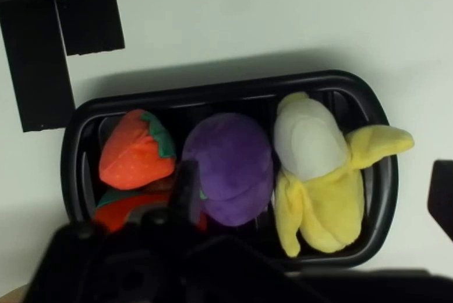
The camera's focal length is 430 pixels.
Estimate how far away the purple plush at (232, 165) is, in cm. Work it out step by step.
Actual span ≈ 7.8 cm
Endpoints: (211, 116), (255, 216)
Span in pixels = √((255 - 211)² + (216 - 116)²) = 109 px
Distance = focal length · actual span / span in pixels = 430 · 7.8 / 109 = 30.8 cm
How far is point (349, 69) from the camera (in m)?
0.333
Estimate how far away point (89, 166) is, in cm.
34.2
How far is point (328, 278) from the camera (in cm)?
9.6
